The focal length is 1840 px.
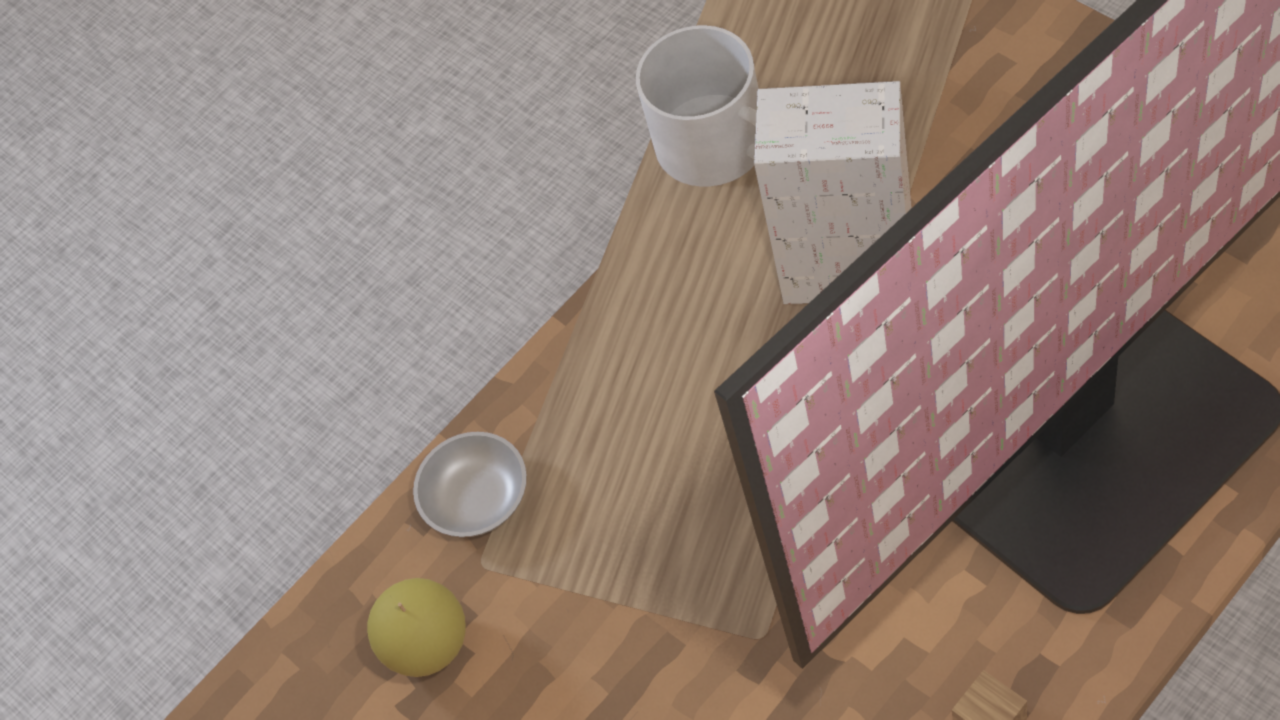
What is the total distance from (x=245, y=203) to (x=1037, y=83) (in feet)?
3.884

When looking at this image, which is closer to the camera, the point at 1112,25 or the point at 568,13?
the point at 1112,25

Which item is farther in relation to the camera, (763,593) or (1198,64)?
(763,593)

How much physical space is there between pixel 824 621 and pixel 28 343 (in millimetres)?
1453

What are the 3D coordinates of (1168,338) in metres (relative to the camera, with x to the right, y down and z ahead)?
(0.370, -0.015, 1.286)

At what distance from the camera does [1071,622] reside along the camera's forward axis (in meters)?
1.206

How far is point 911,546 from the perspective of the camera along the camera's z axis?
3.664ft

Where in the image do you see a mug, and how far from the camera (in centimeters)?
(698, 88), 146.4 centimeters

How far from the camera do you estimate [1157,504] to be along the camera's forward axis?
48.26 inches

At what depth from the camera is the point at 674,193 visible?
1.435 metres

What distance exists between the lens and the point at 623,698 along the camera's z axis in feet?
4.051

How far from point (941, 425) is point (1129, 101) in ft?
0.681

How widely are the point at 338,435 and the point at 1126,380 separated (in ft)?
3.525

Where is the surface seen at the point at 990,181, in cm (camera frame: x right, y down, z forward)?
(16.8, -8.6, 88.1)

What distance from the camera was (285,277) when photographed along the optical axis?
222.9 centimetres

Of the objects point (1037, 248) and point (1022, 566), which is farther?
point (1022, 566)

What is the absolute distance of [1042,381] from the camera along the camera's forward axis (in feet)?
3.624

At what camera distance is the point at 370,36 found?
7.876 ft

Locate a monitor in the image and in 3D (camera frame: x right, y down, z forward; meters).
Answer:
(1028, 338), at (0.221, -0.012, 1.044)
